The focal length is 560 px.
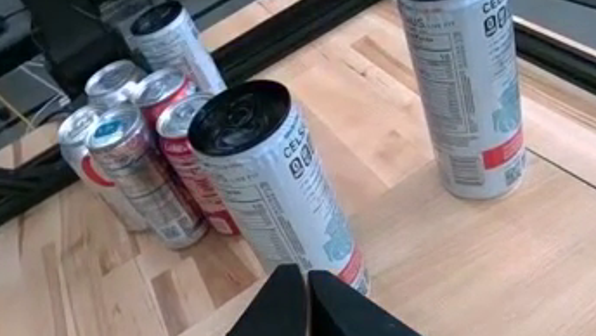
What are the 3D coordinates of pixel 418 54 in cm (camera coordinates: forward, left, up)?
(32.8, -6.8, 6.4)

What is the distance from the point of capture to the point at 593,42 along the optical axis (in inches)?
72.34

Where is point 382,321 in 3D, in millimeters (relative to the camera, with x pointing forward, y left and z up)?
(80, -12, -22)

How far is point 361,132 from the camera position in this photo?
0.555 metres

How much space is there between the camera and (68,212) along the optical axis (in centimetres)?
62.7

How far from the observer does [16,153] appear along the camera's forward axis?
0.771m

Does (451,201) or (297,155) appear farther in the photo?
(451,201)

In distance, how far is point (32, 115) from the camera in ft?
8.993

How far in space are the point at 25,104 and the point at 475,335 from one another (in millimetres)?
2889

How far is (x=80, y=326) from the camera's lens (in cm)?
49.1

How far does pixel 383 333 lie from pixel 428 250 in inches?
12.36

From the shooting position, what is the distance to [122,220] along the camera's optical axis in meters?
0.546

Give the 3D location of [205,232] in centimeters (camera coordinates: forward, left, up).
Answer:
(52.2, 8.8, -6.1)

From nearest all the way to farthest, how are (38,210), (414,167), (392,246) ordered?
1. (392,246)
2. (414,167)
3. (38,210)

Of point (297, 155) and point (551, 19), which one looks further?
point (551, 19)

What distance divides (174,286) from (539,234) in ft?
0.977

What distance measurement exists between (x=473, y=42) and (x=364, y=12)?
1.423 ft

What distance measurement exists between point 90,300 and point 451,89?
37.5 cm

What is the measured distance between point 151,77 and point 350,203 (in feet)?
0.707

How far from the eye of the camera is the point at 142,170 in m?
0.459

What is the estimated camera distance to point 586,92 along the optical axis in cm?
49.6

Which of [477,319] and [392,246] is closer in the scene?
[477,319]

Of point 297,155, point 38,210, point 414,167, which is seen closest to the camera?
point 297,155
